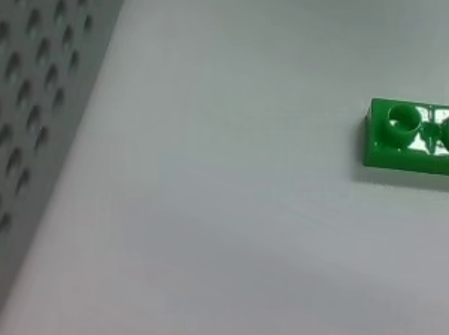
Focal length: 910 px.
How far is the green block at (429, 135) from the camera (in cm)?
23.4
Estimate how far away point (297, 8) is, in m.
0.260
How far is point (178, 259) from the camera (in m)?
0.222
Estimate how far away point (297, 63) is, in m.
0.251
